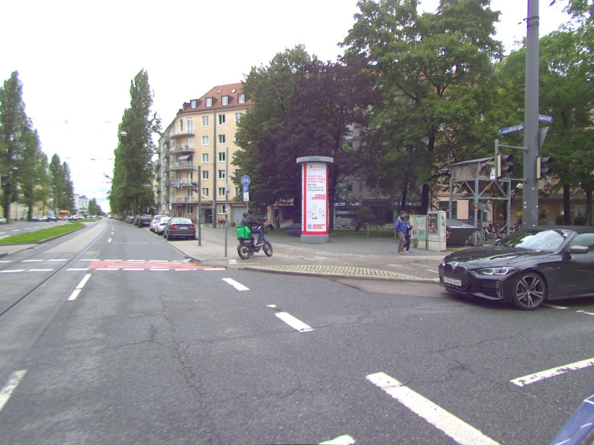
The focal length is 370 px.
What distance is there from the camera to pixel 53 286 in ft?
24.7

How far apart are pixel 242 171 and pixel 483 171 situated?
15.2 metres

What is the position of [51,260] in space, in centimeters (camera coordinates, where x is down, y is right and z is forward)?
(112, -746, 1125)

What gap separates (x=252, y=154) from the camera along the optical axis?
26355 mm

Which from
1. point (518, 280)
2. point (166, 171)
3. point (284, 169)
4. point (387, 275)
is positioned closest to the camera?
point (518, 280)

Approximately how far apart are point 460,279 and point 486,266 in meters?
0.55

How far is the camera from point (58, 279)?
326 inches

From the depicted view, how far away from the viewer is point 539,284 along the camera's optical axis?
621 centimetres

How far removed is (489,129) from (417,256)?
10849mm

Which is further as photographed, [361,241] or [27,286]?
[361,241]

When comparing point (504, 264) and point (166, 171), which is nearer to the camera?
point (504, 264)

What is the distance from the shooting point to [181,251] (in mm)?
15859

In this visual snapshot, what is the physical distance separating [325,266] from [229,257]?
406 cm

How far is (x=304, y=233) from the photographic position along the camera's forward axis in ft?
62.4

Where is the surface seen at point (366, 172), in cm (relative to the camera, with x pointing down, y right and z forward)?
(-385, 552, 2920)

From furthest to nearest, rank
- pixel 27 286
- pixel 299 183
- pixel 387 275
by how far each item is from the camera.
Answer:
pixel 299 183 > pixel 387 275 > pixel 27 286

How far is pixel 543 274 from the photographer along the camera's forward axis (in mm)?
6278

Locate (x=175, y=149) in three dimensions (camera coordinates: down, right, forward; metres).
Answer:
(-11.56, -19.95, 60.61)

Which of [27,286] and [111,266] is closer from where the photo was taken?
[27,286]

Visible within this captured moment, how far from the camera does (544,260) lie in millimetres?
6374

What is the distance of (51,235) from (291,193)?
15.1 m

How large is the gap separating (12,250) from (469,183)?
68.2 ft

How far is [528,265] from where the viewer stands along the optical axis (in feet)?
20.3
